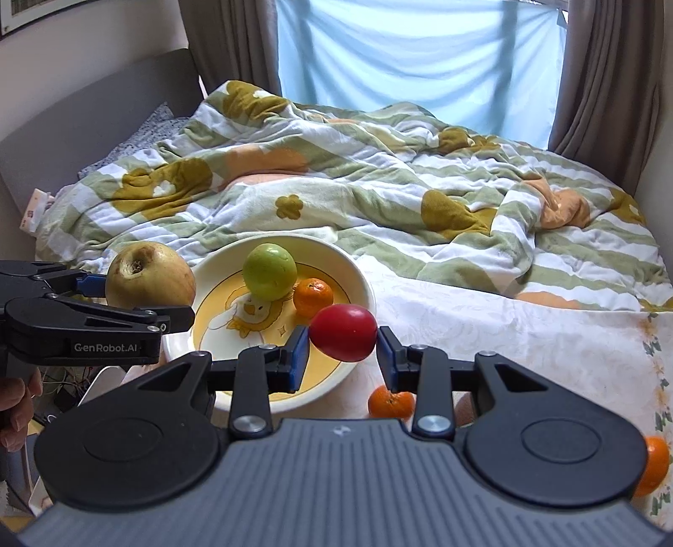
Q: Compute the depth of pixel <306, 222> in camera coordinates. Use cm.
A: The depth is 68.0 cm.
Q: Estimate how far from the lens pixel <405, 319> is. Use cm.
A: Looks like 28.8 cm.
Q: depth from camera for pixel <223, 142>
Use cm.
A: It's roughly 91.3 cm from the lens.
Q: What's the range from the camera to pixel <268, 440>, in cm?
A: Approximately 5.0 cm.
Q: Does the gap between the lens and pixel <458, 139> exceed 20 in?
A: Yes.
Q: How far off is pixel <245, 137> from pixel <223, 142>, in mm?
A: I get 83 mm.
